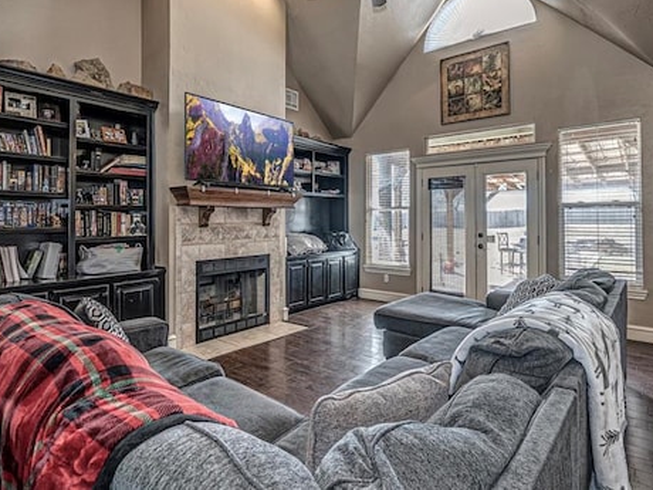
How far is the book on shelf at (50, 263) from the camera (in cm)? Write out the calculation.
Edges: (51, 241), (47, 281)
Actual size ≈ 32.6 cm
Size in pixels = √((51 - 47)² + (281 - 241)²) = 40 px
Focal length ≈ 440 px
Depth = focal length × actual size / size in pixels = 440 × 32.6 / 40 = 358.6 cm
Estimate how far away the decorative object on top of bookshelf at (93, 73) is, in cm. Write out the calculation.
Edges: (72, 69), (112, 79)
Actual size ≈ 38.5 cm
Size in pixels = √((112 - 72)² + (79 - 69)²) = 41 px
Depth = focal length × actual size / size in pixels = 440 × 38.5 / 41 = 413.2 cm
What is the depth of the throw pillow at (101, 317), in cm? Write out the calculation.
Edges: (74, 310), (129, 341)
Actual size ≈ 33.1 cm
Size in pixels = √((129 - 74)² + (341 - 310)²) = 63 px
Depth = focal length × actual size / size in pixels = 440 × 33.1 / 63 = 231.2 cm
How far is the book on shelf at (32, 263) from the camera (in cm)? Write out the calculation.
Edges: (39, 247), (28, 278)
Actual size ≈ 26.5 cm
Size in pixels = √((39 - 28)² + (278 - 247)²) = 33 px
Depth = focal length × actual size / size in pixels = 440 × 26.5 / 33 = 353.3 cm
